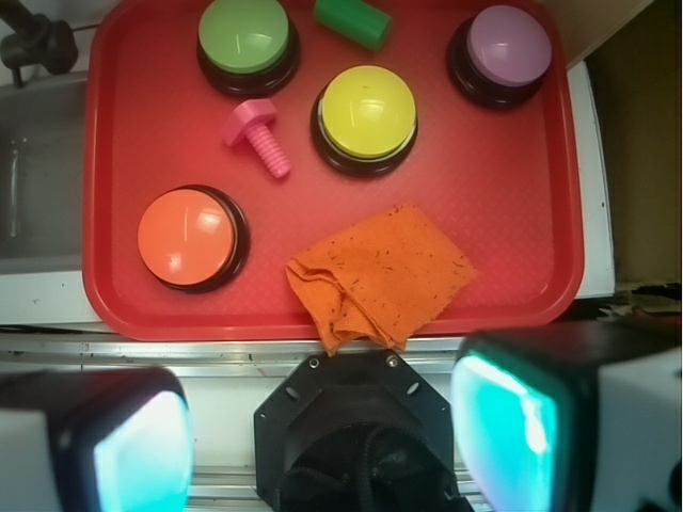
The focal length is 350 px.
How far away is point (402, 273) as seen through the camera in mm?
273

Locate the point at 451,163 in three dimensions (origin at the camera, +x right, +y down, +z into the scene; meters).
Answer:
(0.108, -0.083, 0.296)

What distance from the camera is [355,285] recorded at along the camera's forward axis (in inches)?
10.26

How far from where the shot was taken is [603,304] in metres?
0.30

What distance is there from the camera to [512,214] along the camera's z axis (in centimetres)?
29.7

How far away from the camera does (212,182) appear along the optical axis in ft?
0.94

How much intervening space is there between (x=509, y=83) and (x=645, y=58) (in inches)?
5.04

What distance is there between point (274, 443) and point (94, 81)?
32.8 centimetres

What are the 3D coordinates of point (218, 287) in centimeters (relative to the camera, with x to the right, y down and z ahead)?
(-8.5, 2.1, 28.3)

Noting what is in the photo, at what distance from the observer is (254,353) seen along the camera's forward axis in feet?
0.93

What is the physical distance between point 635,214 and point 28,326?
21.28 inches

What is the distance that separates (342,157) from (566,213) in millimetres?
199

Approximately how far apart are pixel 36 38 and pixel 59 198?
0.15 metres

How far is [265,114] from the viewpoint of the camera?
26.3 centimetres

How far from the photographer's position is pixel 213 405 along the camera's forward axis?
280mm

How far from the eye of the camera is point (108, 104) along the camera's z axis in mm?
285

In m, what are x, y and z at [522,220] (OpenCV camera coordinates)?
(0.170, -0.035, 0.297)

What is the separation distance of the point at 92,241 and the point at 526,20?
40.0 centimetres
